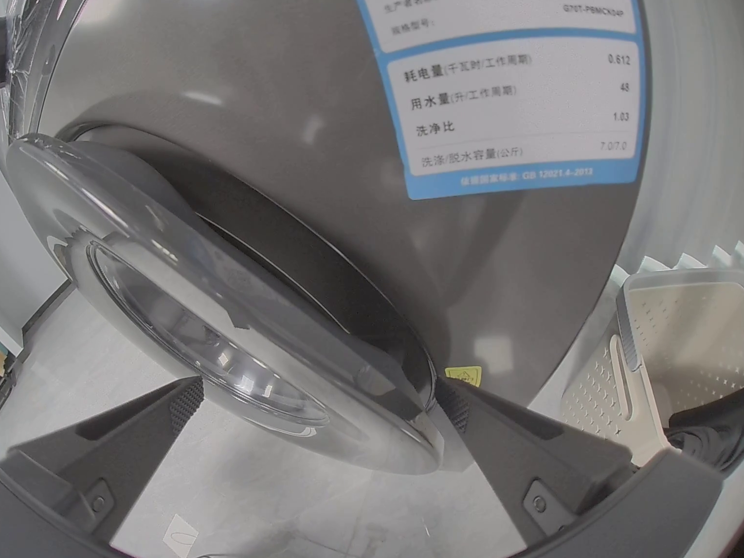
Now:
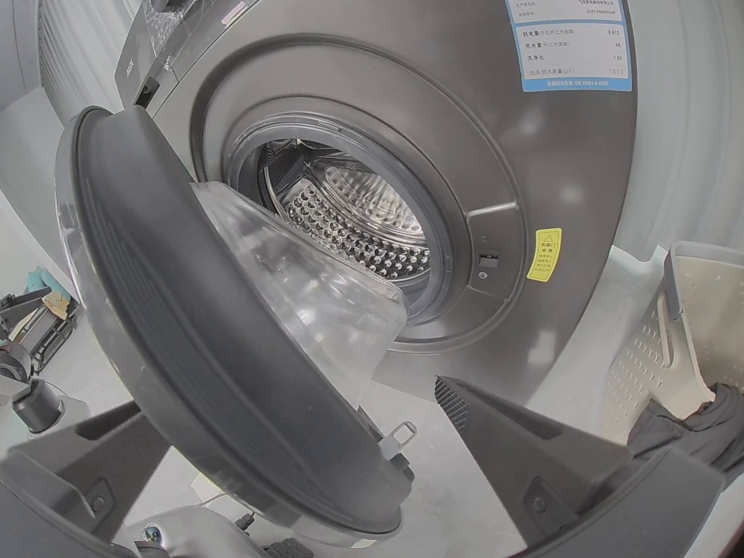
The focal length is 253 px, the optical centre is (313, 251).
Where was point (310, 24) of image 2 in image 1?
[98, 105]
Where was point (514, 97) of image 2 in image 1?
[392, 209]
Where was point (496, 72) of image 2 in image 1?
[352, 165]
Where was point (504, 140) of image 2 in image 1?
[381, 272]
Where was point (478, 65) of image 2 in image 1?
[317, 155]
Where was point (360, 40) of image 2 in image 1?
[149, 125]
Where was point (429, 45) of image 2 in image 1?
[230, 126]
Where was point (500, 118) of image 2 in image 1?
[370, 241]
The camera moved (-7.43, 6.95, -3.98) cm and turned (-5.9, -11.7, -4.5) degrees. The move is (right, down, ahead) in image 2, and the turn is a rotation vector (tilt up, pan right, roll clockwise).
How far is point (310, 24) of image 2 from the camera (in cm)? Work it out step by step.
Match in image 1: (98, 105)
Lens distortion: too large to triangulate
Depth by eye ≈ 13.6 cm
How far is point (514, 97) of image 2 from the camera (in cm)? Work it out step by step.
Match in image 1: (392, 209)
Lens distortion: too large to triangulate
Depth by eye ≈ 10.5 cm
